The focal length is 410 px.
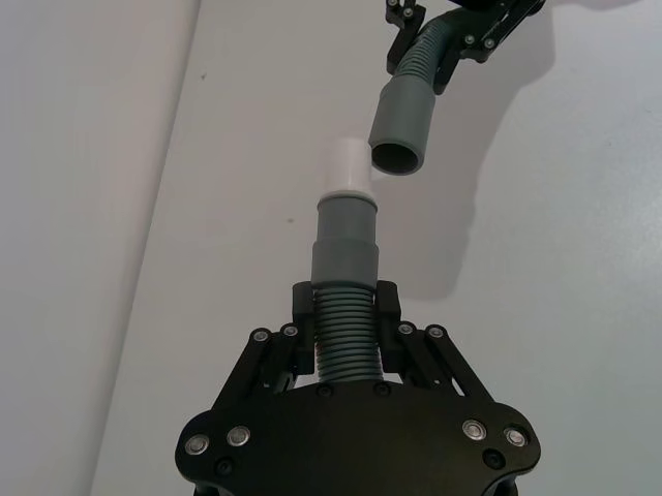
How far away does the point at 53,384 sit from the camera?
0.298 m

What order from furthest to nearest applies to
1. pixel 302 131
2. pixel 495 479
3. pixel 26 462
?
pixel 302 131 → pixel 26 462 → pixel 495 479

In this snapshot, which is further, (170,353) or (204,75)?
(204,75)

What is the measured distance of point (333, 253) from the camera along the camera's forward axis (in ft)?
0.522

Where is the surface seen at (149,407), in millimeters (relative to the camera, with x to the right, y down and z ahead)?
(-130, 114, 291)

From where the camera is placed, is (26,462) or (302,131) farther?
(302,131)

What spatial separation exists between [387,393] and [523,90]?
0.318 meters

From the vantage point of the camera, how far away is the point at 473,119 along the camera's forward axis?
13.32 inches

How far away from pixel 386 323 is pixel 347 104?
279 mm

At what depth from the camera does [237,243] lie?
1.161 feet

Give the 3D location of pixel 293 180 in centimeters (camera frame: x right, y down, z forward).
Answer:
(-3.2, -6.1, 36.0)

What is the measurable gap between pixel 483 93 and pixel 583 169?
10.6 cm

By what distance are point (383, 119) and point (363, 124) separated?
0.178 m

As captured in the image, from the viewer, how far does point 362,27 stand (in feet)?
1.351

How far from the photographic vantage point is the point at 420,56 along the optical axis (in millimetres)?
198

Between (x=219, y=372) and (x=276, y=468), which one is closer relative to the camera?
(x=276, y=468)

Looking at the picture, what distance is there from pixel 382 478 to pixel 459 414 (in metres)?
0.028

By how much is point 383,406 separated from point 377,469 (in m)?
0.018

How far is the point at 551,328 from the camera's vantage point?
10.06 inches

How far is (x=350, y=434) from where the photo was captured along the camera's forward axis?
0.320 ft

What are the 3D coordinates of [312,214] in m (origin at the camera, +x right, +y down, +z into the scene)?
(-0.014, -0.029, 0.341)

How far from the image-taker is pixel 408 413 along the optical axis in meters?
0.104

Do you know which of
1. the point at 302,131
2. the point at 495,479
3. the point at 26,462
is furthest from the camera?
the point at 302,131
